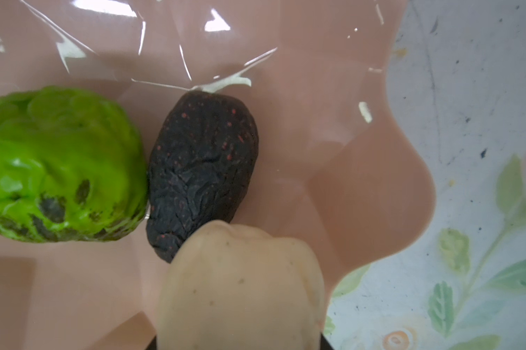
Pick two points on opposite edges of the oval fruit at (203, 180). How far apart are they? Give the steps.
Actual span ≈ 4.6 cm
Edges: (149, 163), (245, 194)
Span in pixels = √((245 − 149)² + (194 − 163)²) = 101 px
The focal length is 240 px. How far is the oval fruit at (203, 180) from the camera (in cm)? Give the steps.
Distance from the camera = focal length × actual span ÷ span in pixels = 240 × 4.6 ÷ 101 = 10.9 cm
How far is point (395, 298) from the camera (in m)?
0.185
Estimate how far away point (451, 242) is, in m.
0.176
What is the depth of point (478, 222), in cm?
17.3
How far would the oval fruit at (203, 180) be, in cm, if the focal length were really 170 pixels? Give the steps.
Distance from the camera = focal length × actual span ÷ span in pixels = 170 × 4.6 ÷ 101 = 7.7 cm
